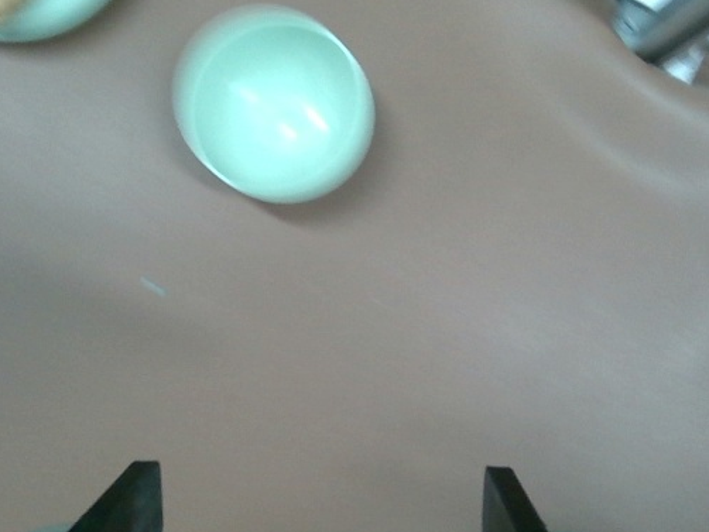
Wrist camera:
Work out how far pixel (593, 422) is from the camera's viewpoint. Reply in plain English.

Maybe 18.2 inches.

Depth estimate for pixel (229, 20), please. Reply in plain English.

Roughly 17.9 inches from the viewpoint.

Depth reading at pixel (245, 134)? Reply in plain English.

Roughly 17.1 inches from the viewpoint.

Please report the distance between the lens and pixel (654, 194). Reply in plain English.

Depth: 18.6 inches.

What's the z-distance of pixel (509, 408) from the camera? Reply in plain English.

Around 18.0 inches.

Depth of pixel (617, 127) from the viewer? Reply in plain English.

Depth: 18.6 inches.

